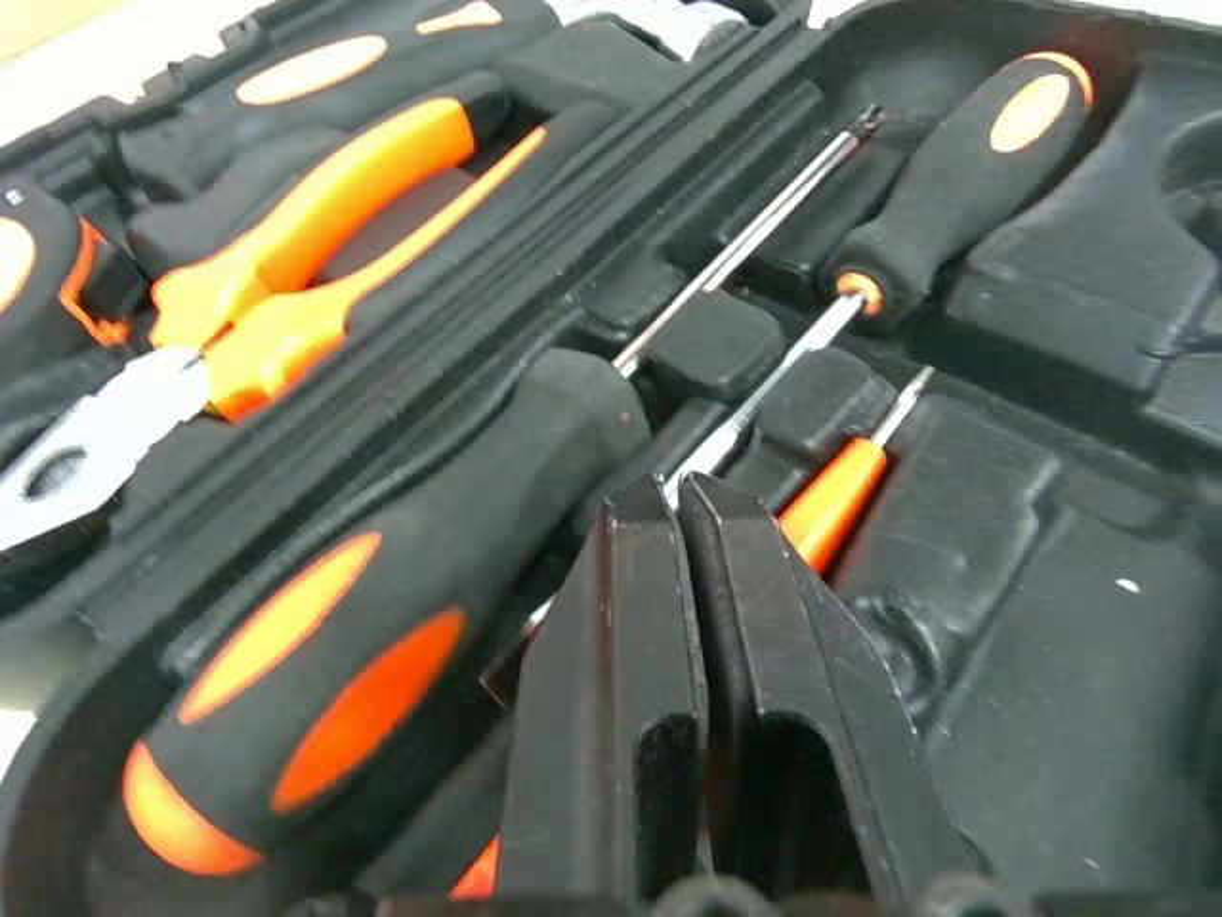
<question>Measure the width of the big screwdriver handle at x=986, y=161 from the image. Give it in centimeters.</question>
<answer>About 2.2 centimeters.</answer>
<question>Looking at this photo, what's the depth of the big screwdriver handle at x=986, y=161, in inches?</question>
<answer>About 5.8 inches.</answer>
